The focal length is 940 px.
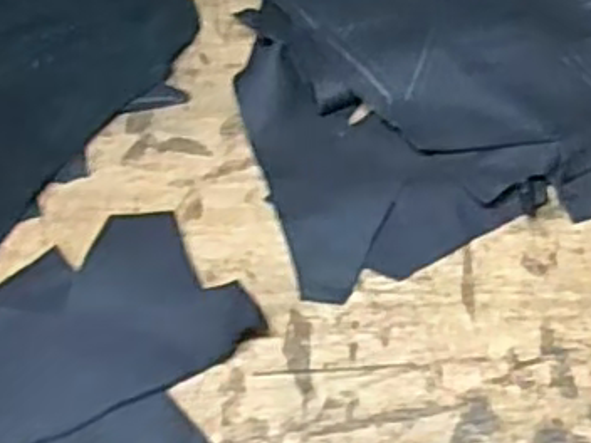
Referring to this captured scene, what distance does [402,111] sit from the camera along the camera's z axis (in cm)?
51.3

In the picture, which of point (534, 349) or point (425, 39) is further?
point (425, 39)

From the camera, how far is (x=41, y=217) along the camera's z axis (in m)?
0.519

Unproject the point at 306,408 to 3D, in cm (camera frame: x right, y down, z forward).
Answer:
(0.6, 8.3, 44.1)

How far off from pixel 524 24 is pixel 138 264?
247mm

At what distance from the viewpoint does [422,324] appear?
45.6 cm

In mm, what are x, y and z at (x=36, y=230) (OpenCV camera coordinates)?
(-130, 3, 515)

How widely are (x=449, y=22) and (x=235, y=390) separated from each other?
0.237 meters

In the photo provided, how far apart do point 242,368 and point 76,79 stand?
0.209 metres

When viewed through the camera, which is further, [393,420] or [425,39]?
[425,39]

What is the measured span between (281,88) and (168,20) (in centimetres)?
10.4

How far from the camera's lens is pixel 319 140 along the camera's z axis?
0.514m

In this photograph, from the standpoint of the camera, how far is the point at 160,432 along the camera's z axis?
0.443 metres

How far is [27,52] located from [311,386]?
0.273m

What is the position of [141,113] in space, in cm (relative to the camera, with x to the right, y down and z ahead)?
(-8.5, -6.2, 55.3)

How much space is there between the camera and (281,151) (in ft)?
1.685

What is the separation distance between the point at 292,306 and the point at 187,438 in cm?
7.6

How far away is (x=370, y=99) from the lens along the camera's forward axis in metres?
0.521

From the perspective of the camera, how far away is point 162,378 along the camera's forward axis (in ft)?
1.499

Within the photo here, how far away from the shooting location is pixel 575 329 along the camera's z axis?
0.443 metres
